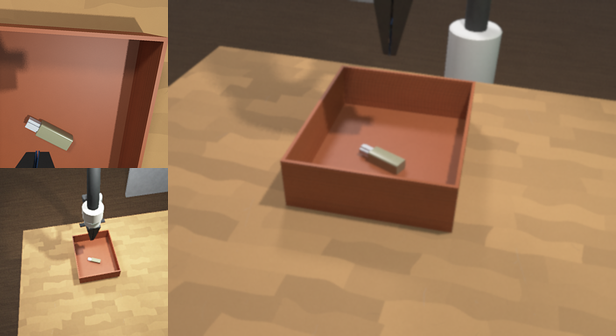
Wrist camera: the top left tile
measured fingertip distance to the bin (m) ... 0.118
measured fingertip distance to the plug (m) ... 0.112
